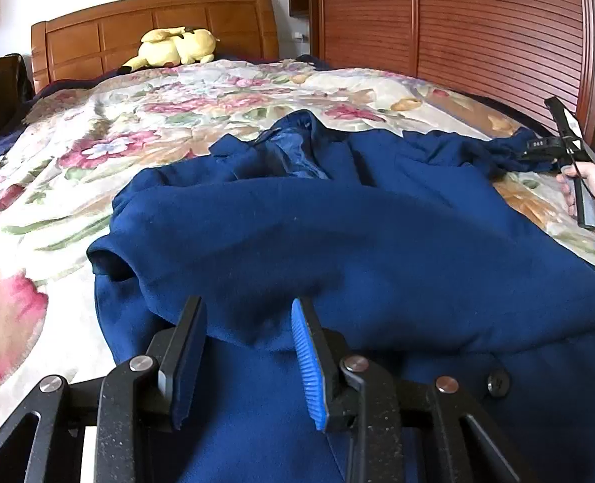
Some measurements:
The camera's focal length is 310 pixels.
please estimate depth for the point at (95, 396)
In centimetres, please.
About 6.1 centimetres.
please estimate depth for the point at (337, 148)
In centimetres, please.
About 42.4 centimetres.
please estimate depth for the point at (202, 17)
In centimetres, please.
About 134.4 centimetres.
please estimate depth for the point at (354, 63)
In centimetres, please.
About 127.6 centimetres.
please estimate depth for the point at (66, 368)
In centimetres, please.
About 15.3 centimetres.
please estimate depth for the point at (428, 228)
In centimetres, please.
About 20.2 centimetres.
